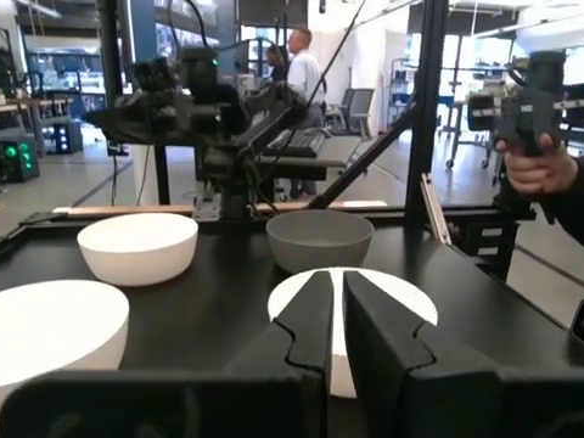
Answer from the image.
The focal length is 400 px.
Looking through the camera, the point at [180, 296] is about 49 cm away.
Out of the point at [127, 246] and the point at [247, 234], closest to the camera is the point at [127, 246].
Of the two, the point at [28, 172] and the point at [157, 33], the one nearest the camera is the point at [157, 33].
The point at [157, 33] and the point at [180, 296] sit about 103 cm from each other.
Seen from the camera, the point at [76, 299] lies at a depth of 40 cm.
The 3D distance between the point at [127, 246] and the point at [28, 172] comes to 487 cm.
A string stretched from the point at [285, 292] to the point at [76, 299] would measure 21 cm.
